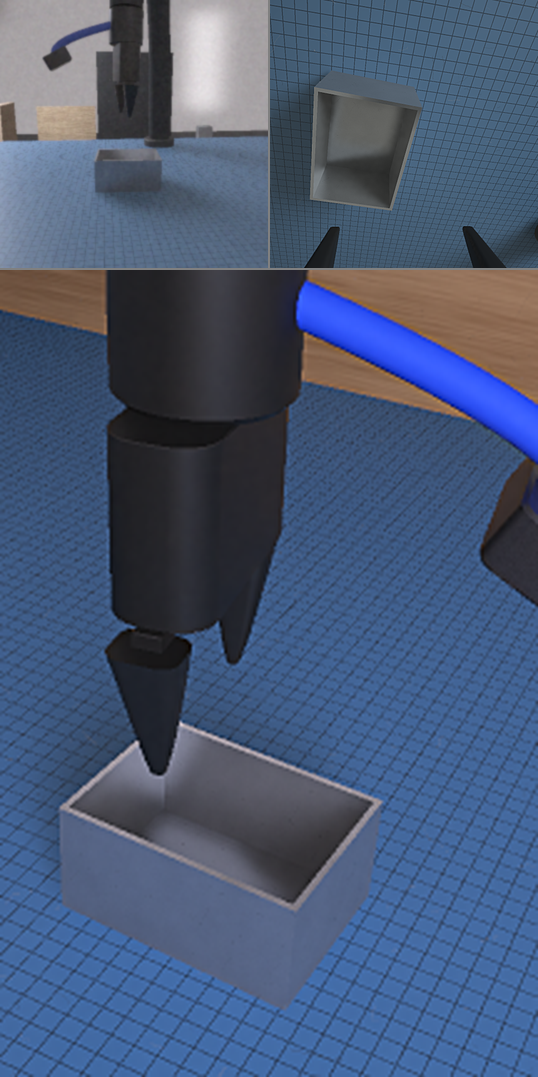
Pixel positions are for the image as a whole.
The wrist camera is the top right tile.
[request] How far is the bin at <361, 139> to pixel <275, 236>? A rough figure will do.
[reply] 8 in.
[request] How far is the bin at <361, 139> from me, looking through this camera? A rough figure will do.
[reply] 9 in.
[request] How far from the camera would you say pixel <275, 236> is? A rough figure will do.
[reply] 12 in.
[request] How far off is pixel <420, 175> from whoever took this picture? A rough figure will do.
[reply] 10 in.
